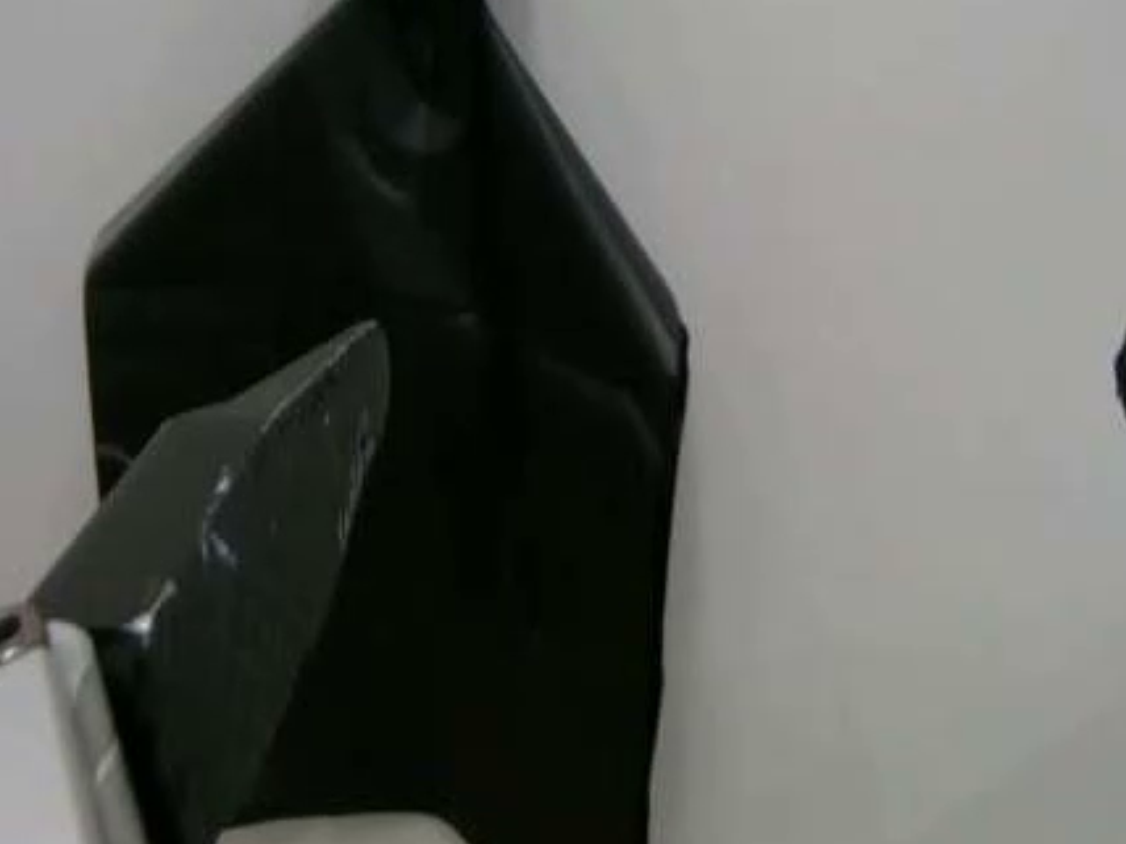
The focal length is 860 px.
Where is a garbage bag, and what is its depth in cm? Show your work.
Position in the image: (393, 182)
Edge pixels: (88, 337), (685, 337)
Size in the image = 685 - 88 = 597 px
Real size ~ 28.2 cm
Depth = focal length * real size / size in the image = 860 * 28.2 / 597 = 40.6 cm
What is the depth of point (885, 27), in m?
0.39
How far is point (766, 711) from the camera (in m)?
0.46
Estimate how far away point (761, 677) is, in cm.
45.7
